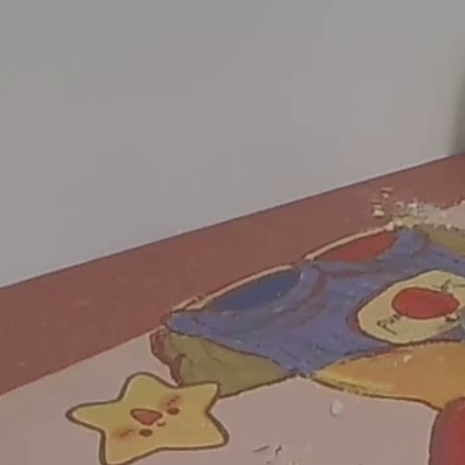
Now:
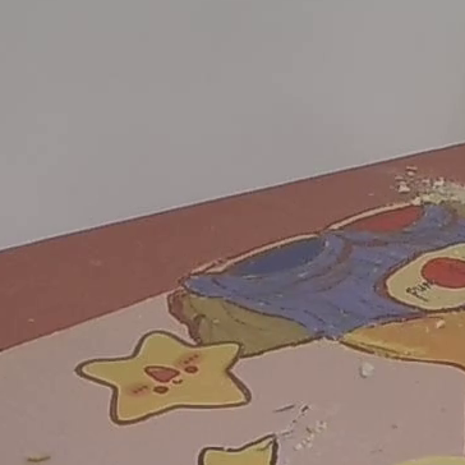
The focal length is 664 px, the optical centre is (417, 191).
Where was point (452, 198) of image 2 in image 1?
[425, 221]
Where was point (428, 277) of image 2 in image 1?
[398, 309]
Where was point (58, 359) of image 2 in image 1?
[48, 404]
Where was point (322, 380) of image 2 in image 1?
[295, 419]
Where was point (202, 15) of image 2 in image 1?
[177, 54]
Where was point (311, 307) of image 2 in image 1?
[285, 344]
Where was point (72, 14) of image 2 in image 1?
[50, 62]
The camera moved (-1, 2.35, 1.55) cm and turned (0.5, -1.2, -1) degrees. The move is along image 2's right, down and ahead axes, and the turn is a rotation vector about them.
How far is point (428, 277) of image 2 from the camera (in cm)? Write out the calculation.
In image 1: (398, 309)
Lens distortion: small
With the camera's turn undone = (398, 309) rotated by (-0.5, 1.2, 1) degrees = (410, 315)
Disparity in y = 315 - 277 = 38 px
Pixels from centre = 315 - 191 = 124 px
Depth = (focal length * move down - pixels from centre * move ahead) / disparity = (664 * 2.35 - 124 * 1.55) / 38 = (1560.4 - 192.2) / 38 = 1368.2 / 38 = 36.0 cm
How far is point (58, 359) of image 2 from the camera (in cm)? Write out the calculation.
In image 1: (48, 404)
Lens distortion: too large to triangulate
Estimated depth: about 24.0 cm
